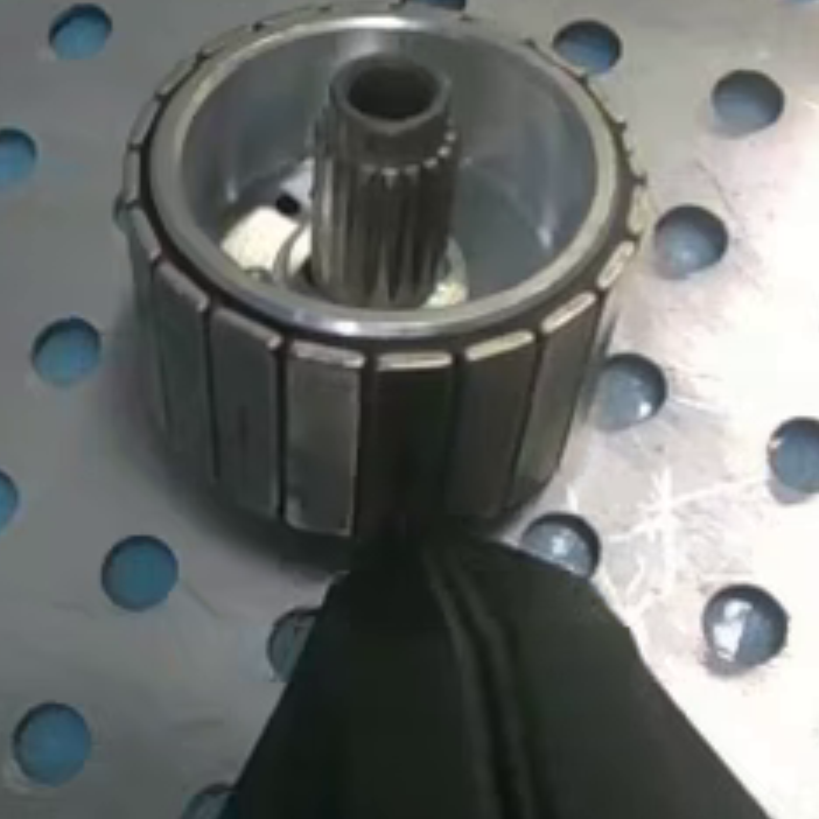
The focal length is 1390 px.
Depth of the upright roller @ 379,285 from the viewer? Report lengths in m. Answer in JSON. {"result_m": 0.104}
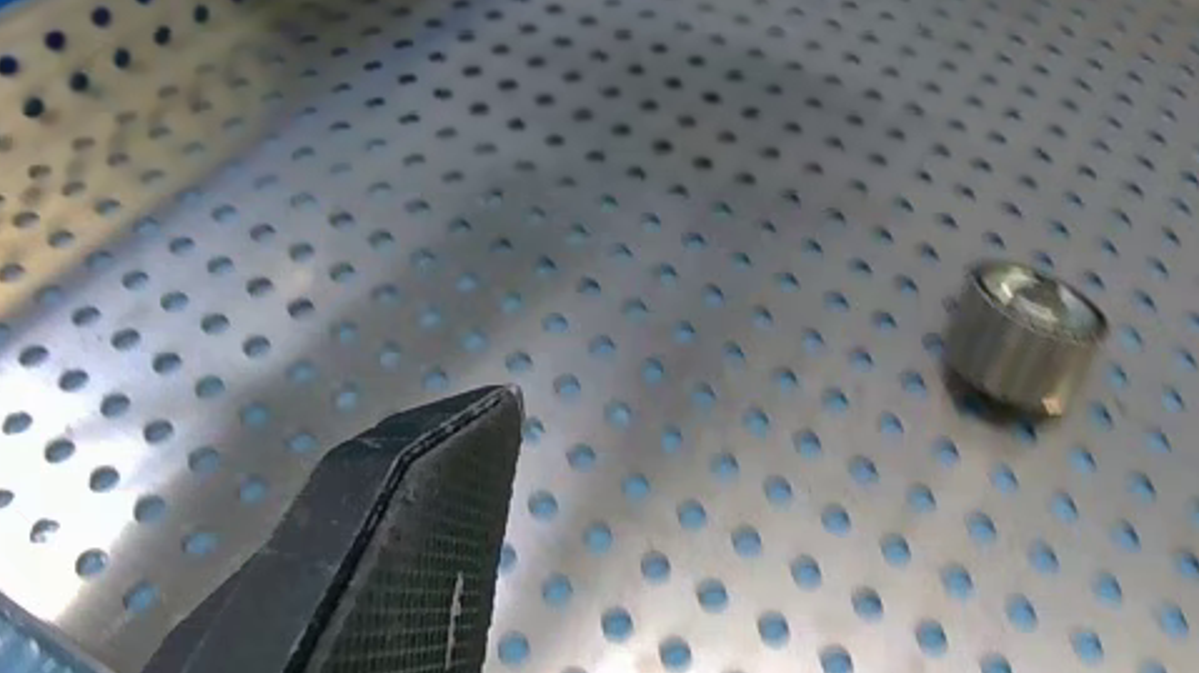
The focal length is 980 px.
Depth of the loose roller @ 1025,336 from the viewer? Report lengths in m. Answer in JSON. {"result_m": 0.242}
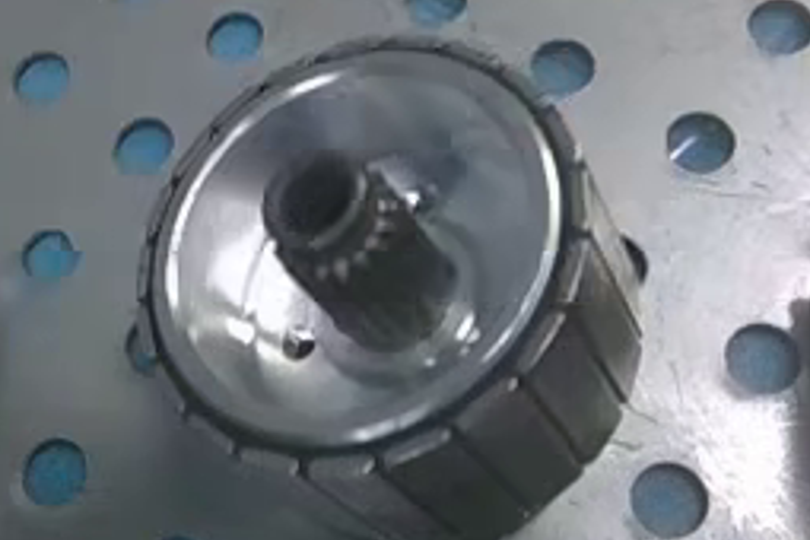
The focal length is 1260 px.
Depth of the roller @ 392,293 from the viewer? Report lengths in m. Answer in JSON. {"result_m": 0.084}
